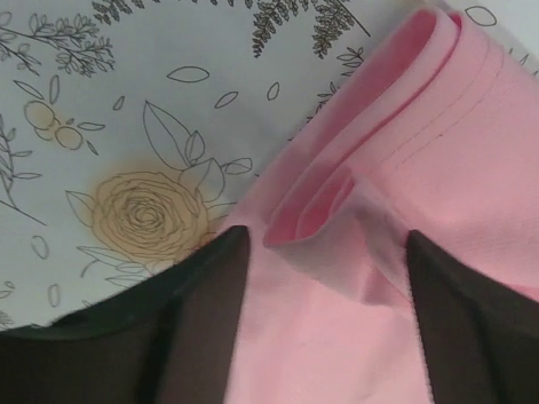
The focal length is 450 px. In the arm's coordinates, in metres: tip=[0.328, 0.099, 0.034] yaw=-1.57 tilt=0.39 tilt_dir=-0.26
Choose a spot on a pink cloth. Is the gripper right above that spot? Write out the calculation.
Pink cloth: at (441, 141)
Going straight down, the gripper lands at: (323, 235)
Error right in the image ≈ 0.040 m
Error up in the image ≈ 0.030 m
Image right, in the arm's axes = (cos(yaw), sin(yaw)) = (cos(-1.57), sin(-1.57)) = (0.001, -1.000)
Image up, in the arm's axes = (-sin(yaw), cos(yaw)) = (1.000, 0.001)
Move = error right * image right + error up * image up = 0.040 * (0.001, -1.000) + 0.030 * (1.000, 0.001) = (0.030, -0.040) m
Goal = tip + move = (0.328, 0.099) + (0.030, -0.040) = (0.358, 0.059) m
Length of the move = sqrt(0.030^2 + (-0.040)^2) = 0.050 m
Lined up (within 0.02 m)? 0.050 >= 0.02, so no
